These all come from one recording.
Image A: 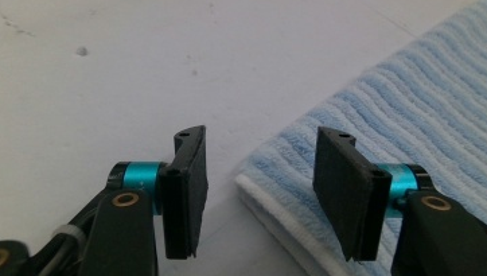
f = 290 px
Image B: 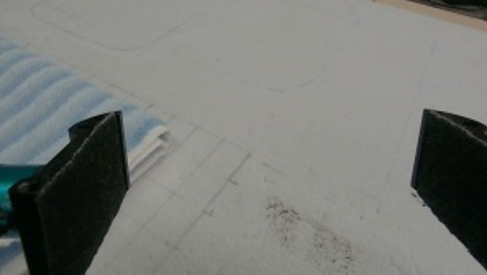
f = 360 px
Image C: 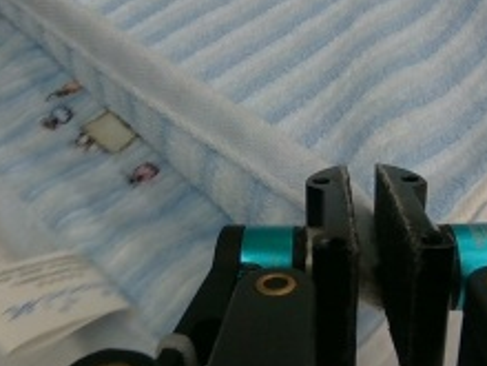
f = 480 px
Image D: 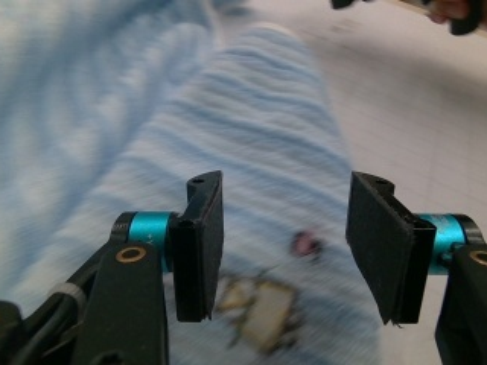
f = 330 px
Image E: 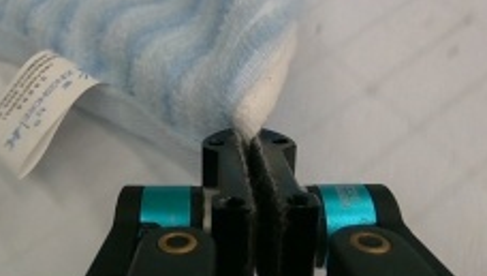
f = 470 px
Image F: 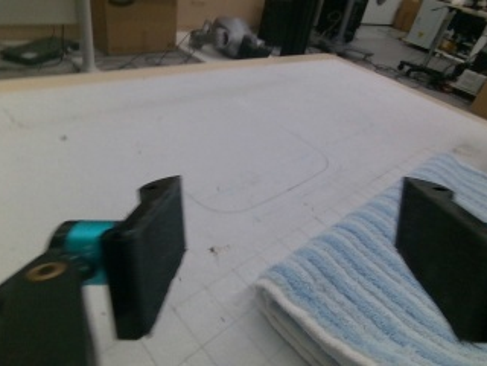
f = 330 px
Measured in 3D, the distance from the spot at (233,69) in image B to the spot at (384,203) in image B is 14.6 cm.
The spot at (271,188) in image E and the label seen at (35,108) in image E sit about 7.5 cm from each other.
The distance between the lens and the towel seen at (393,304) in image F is 18.6 cm.
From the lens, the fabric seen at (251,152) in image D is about 19.3 cm away.
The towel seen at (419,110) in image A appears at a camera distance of 16.5 cm.
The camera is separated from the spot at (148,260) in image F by 7.4 cm.
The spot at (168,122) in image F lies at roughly 31.1 cm from the camera.
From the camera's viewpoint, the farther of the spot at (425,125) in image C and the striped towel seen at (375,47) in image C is the striped towel seen at (375,47) in image C.
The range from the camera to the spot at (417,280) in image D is 7.3 cm.
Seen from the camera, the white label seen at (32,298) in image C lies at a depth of 14.6 cm.
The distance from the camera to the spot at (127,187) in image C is 17.3 cm.
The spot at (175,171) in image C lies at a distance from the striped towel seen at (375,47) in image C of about 10.3 cm.
